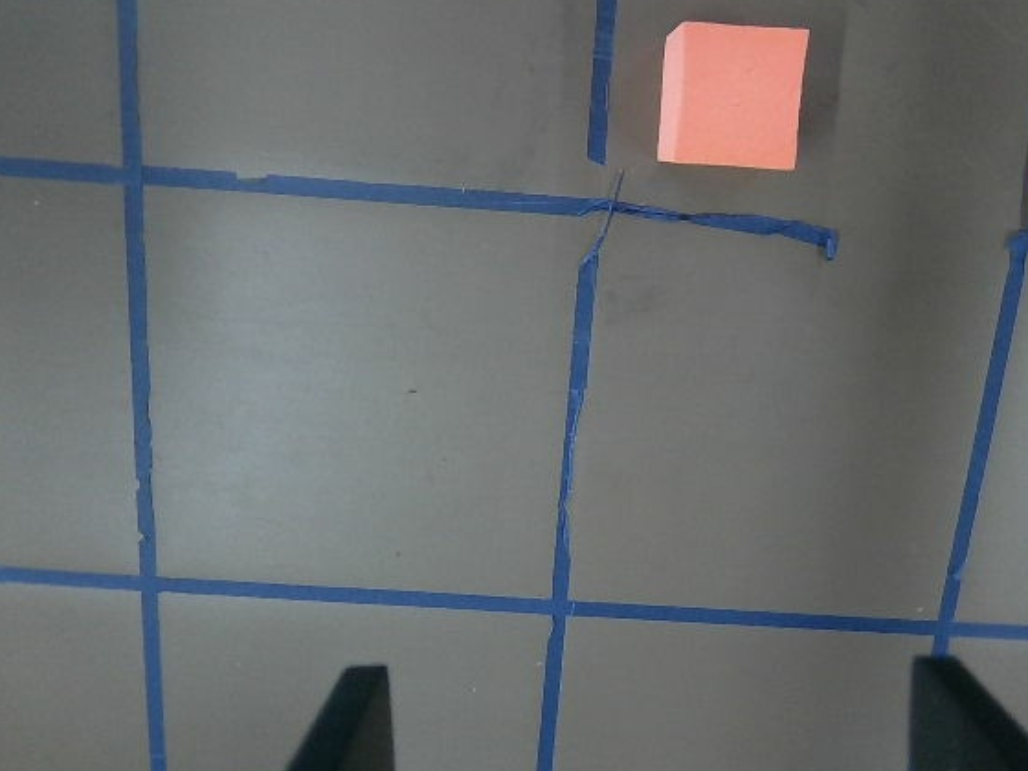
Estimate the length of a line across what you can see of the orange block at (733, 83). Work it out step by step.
True size ≈ 6.0 cm
Endpoints: (728, 164), (737, 27)
Apparent size = √((737 − 728)² + (164 − 27)²) = 137 px
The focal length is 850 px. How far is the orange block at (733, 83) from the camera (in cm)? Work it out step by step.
Depth = focal length × true size ÷ apparent size = 850 × 6.0 ÷ 137 = 37.2 cm
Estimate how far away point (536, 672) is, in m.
0.528
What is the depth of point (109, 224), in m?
0.455
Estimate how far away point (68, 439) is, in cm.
48.4
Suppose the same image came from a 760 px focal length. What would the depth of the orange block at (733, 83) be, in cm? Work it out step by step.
Depth = focal length × true size ÷ apparent size = 760 × 6.0 ÷ 137 = 33.3 cm
